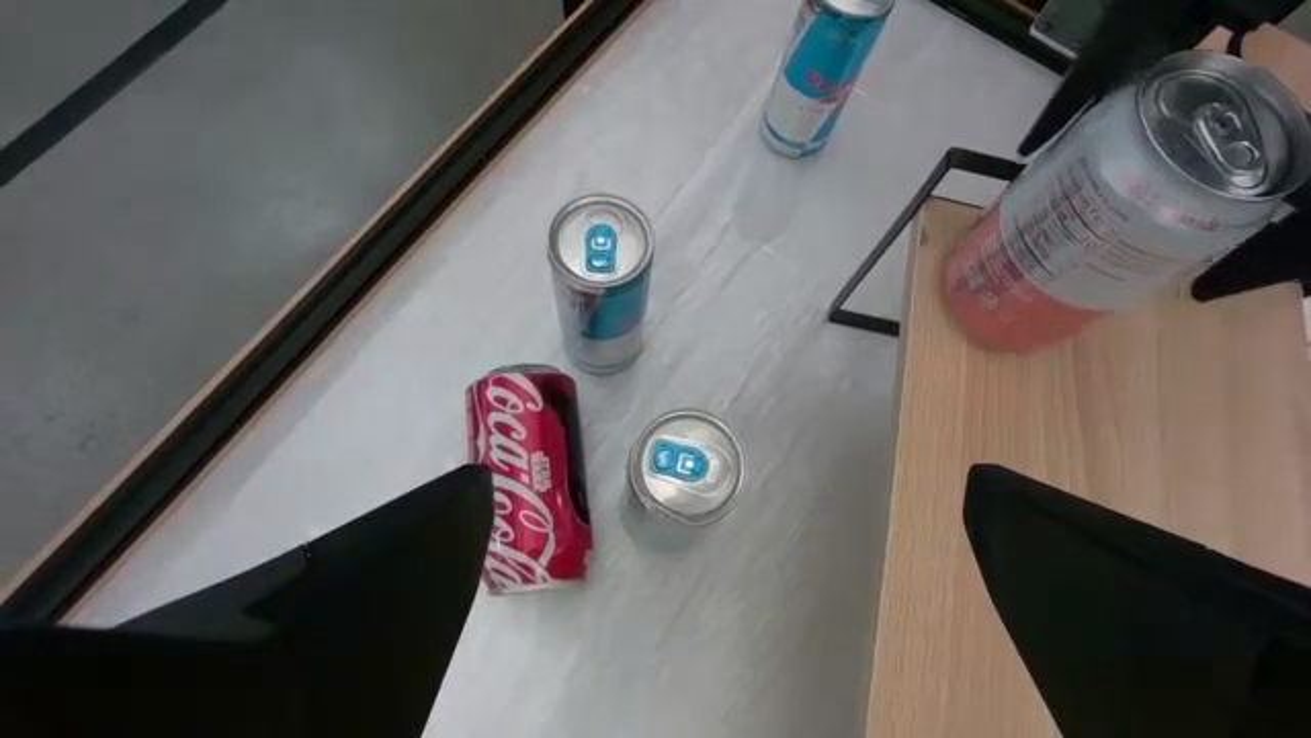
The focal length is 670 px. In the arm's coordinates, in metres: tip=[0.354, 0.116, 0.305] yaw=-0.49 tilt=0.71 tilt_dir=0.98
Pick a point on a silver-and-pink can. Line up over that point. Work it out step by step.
Silver-and-pink can: pixel (1096, 206)
Going straight down, the gripper lands at: (634, 589)
Gap right in the image ~ 0.136 m
Gap up in the image ~ 0.106 m
Image right, in the arm's axes = (cos(yaw), sin(yaw)) = (cos(-0.49), sin(-0.49)) = (0.882, -0.471)
Image up, in the arm's axes = (-sin(yaw), cos(yaw)) = (0.471, 0.882)
Move = gap right * image right + gap up * image up = 0.136 * (0.882, -0.471) + 0.106 * (0.471, 0.882) = (0.170, 0.029) m
Target = tip + move = (0.354, 0.116) + (0.170, 0.029) = (0.524, 0.145) m
Length of the move = sqrt(0.170**2 + 0.029**2) = 0.172 m
Lined up before the move (within 0.02 m)? 0.172 >= 0.02, so no
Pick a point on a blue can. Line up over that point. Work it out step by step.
Blue can: pixel (820, 72)
Going straight down, the gripper lands at: (634, 589)
Gap right in the image ~ 0.109 m
Gap up in the image ~ 0.311 m
Image right, in the arm's axes = (cos(yaw), sin(yaw)) = (cos(-0.49), sin(-0.49)) = (0.882, -0.471)
Image up, in the arm's axes = (-sin(yaw), cos(yaw)) = (0.471, 0.882)
Move = gap right * image right + gap up * image up = 0.109 * (0.882, -0.471) + 0.311 * (0.471, 0.882) = (0.243, 0.223) m
Target = tip + move = (0.354, 0.116) + (0.243, 0.223) = (0.597, 0.339) m
Length of the move = sqrt(0.243**2 + 0.223**2) = 0.330 m
Lined up before the move (within 0.02 m)? 0.330 >= 0.02, so no
